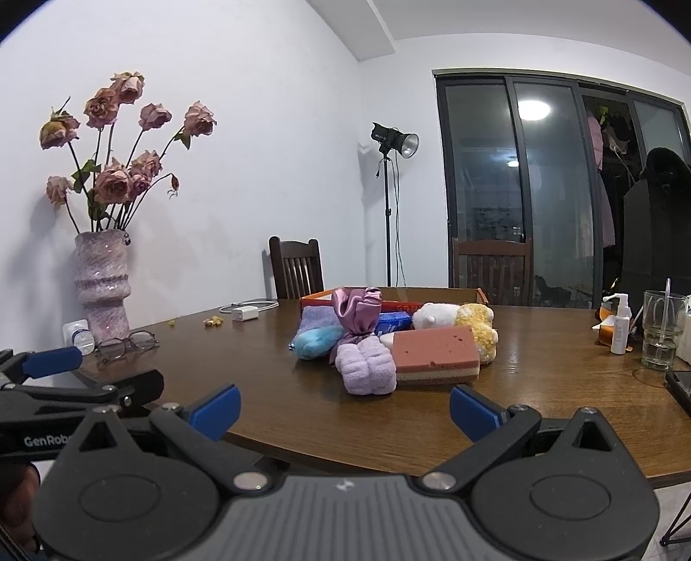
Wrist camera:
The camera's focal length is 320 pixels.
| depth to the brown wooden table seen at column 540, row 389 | 31.1 cm |
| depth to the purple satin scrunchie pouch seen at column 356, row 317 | 40.6 cm |
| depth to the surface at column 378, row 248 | 231.9 cm |
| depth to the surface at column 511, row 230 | 205.9 cm |
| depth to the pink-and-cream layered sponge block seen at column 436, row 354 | 34.9 cm |
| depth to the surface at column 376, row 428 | 26.8 cm |
